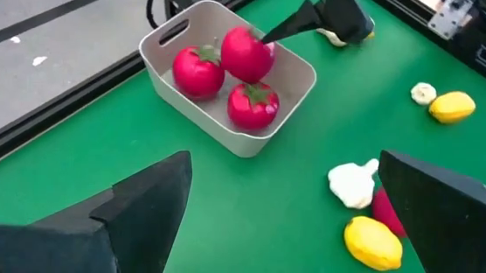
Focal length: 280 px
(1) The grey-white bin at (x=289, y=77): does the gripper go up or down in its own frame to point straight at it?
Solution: Move the gripper down.
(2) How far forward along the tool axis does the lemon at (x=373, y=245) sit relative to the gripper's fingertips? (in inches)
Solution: 5.9 inches.
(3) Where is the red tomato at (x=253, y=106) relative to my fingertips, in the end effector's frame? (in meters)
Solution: It's 0.018 meters to the left, 0.049 meters down and 0.235 meters forward.
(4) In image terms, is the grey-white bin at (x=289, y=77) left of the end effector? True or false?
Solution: False.
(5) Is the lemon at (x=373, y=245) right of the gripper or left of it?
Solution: My answer: right.
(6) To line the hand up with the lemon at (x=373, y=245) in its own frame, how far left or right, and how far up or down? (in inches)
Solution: The sideways and vertical offset from the gripper's axis to the lemon at (x=373, y=245) is 4.6 inches to the right and 7.3 inches down.
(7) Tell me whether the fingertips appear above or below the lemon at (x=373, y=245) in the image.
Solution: The fingertips appear above the lemon at (x=373, y=245) in the image.
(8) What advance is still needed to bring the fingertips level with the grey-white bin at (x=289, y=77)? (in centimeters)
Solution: Estimated 30.4 centimeters.
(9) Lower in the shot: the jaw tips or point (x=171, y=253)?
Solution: Point (x=171, y=253) is lower in the shot.
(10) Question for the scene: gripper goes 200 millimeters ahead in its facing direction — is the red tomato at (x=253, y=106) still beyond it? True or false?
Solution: True.
